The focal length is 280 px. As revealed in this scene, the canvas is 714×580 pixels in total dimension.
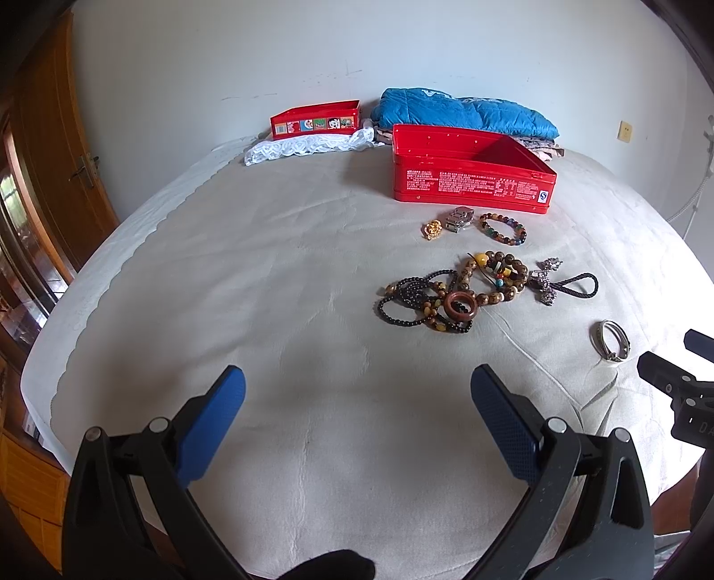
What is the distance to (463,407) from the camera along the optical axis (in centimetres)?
16.5

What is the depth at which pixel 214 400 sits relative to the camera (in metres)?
0.078

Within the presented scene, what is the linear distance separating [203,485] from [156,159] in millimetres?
1275

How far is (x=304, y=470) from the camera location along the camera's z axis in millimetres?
143

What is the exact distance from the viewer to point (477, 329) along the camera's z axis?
20.9 cm

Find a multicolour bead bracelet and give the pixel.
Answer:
[503,228]

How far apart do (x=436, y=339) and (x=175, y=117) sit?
1.186 meters

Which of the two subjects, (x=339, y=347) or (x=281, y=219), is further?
(x=281, y=219)

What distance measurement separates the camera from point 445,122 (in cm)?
51.3

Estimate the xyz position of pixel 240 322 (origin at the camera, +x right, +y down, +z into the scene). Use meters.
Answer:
(-0.105, 0.026, 0.229)

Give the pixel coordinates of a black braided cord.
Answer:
(564, 283)

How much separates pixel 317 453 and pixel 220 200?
0.442 metres

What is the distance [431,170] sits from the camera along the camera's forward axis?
326 mm

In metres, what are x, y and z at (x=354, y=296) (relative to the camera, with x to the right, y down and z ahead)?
(-0.003, 0.002, 0.243)

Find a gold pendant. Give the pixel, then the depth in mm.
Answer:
(432,230), 301 mm

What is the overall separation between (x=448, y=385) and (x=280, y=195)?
1.223 feet

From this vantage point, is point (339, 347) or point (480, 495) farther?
point (339, 347)

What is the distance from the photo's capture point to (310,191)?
0.405 meters

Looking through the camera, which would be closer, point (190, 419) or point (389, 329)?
point (190, 419)

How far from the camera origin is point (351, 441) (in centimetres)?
15.6

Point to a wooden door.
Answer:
(58,147)

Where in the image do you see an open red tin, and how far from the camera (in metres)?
(473,181), 0.326 metres
